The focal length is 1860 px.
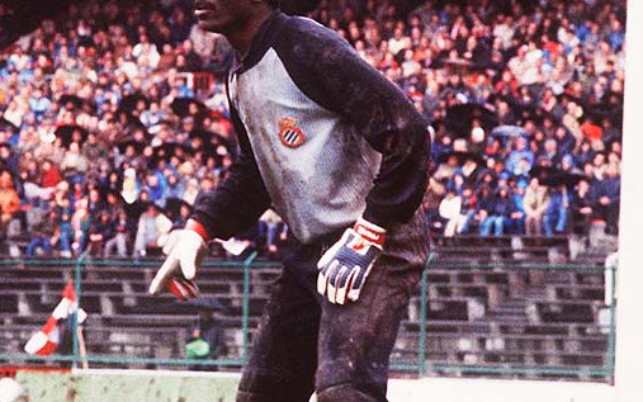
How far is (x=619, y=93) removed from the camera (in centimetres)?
2297

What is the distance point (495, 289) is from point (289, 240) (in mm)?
4034

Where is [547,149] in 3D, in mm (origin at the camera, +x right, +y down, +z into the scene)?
(2686, -619, 22145)

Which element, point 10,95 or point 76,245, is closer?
point 76,245

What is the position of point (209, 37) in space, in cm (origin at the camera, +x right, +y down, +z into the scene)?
(-163, -239, 2716)

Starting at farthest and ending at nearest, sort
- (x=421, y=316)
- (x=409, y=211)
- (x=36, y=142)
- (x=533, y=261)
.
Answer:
(x=36, y=142) > (x=533, y=261) > (x=421, y=316) > (x=409, y=211)

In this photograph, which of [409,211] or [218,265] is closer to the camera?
[409,211]

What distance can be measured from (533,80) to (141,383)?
828 cm

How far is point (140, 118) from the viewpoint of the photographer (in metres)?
25.8

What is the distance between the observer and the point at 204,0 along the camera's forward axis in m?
5.35

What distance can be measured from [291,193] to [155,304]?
12.6 metres

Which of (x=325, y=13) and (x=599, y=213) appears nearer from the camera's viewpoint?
(x=599, y=213)

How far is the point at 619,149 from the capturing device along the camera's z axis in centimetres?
2177

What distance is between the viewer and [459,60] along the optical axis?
24.9m

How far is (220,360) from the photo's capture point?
57.3 ft

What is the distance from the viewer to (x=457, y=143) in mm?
22828

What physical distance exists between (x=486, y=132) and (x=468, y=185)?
4.40 feet

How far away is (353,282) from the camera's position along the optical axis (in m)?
5.12

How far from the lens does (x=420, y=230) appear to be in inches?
210

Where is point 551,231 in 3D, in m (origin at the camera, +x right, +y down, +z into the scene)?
(2.57, 0.34, 20.86)

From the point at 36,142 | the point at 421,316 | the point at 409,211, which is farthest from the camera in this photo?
the point at 36,142

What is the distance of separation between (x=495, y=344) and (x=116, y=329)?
3.64 metres

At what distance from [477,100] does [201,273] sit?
21.0ft
